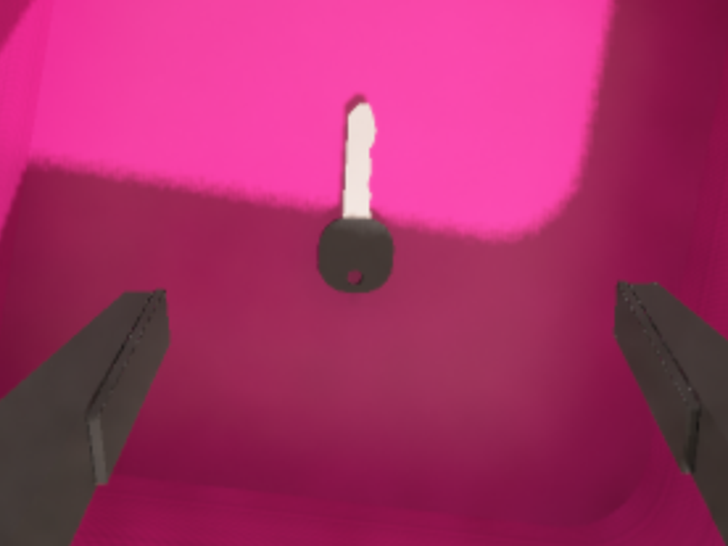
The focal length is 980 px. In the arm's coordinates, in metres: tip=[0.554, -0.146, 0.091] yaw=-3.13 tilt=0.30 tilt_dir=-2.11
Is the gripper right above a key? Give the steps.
Key: at (357, 225)
Going straight down, the gripper lands at: (338, 252)
Offset right in the image ~ 0.005 m
Offset up in the image ~ 0.007 m
Image right, in the arm's axes = (cos(yaw), sin(yaw)) = (cos(-3.13), sin(-3.13)) = (-1.000, -0.012)
Image up, in the arm's axes = (-sin(yaw), cos(yaw)) = (0.012, -1.000)
Move = offset right * image right + offset up * image up = 0.005 * (-1.000, -0.012) + 0.007 * (0.012, -1.000) = (-0.005, -0.007) m
Target = tip + move = (0.554, -0.146) + (-0.005, -0.007) = (0.549, -0.153) m
Length of the move = sqrt((-0.005)**2 + (-0.007)**2) = 0.009 m
Lined up (within 0.02 m)? 0.009 < 0.02, so yes
